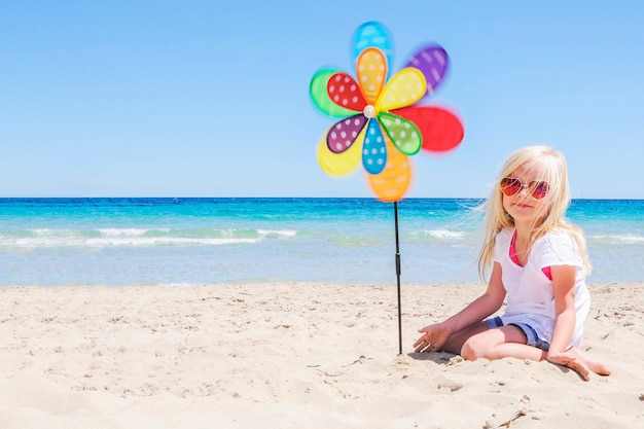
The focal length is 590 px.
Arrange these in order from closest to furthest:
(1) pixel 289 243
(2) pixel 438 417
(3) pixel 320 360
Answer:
1. (2) pixel 438 417
2. (3) pixel 320 360
3. (1) pixel 289 243

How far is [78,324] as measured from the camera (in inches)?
162

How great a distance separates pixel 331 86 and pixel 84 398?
6.17 ft

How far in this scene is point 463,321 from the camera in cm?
313

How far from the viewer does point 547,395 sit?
7.48ft

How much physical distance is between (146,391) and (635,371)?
7.39 ft

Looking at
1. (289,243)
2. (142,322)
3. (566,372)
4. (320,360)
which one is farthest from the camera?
(289,243)

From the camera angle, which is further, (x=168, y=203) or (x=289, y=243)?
(x=168, y=203)

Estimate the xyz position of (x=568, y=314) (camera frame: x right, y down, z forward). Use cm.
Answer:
(110, 45, 265)

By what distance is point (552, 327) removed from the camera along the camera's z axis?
283cm

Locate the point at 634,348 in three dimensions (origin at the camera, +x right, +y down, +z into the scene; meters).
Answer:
(1.78, 0.76, 3.38)

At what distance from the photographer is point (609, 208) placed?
30.7m

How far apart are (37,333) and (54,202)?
3398 cm

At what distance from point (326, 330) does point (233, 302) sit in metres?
1.50

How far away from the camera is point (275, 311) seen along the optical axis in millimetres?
4727

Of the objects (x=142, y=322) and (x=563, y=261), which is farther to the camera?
(x=142, y=322)

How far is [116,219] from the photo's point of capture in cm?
1902

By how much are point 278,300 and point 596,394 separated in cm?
330

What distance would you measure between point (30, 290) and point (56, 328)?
2475 mm

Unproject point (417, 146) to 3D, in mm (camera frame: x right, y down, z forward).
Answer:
(470, -335, 2936)

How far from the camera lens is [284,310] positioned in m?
4.78

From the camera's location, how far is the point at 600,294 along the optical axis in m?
5.90

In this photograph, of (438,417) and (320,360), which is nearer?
(438,417)
